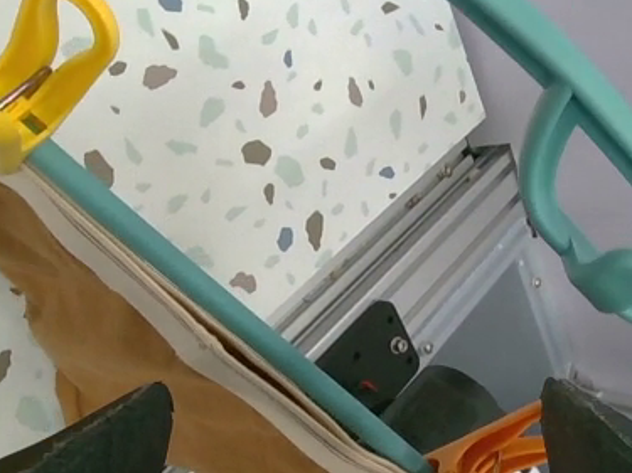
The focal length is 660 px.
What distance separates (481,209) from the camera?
22.23 inches

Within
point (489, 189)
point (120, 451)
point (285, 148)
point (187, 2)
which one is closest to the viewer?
point (120, 451)

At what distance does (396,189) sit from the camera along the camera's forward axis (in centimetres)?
49.9

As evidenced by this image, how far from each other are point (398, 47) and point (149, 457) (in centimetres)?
41.6

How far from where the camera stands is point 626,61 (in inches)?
18.16

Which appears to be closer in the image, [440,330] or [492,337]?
[440,330]

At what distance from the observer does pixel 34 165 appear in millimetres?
147

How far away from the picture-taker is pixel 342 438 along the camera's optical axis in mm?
161

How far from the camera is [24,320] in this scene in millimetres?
334

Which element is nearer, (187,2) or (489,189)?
(187,2)

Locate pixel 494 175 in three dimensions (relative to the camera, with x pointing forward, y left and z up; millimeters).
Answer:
(574, -159, 54)

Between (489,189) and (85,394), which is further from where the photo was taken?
(489,189)

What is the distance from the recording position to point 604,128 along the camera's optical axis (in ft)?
0.341

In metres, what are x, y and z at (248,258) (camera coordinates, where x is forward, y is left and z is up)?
(0.417, 0.041, -0.014)

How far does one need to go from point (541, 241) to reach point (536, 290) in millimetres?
48

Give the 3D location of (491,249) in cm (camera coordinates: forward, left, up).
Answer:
(57.3, -15.6, -1.2)

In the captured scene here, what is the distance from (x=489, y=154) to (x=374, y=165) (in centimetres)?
14.8

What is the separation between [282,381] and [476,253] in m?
0.428

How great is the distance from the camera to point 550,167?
0.112m

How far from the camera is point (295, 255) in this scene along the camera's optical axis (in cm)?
43.9

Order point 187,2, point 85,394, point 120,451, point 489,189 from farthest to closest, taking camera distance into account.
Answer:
point 489,189 > point 187,2 > point 85,394 > point 120,451

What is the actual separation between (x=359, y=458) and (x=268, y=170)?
0.281 m
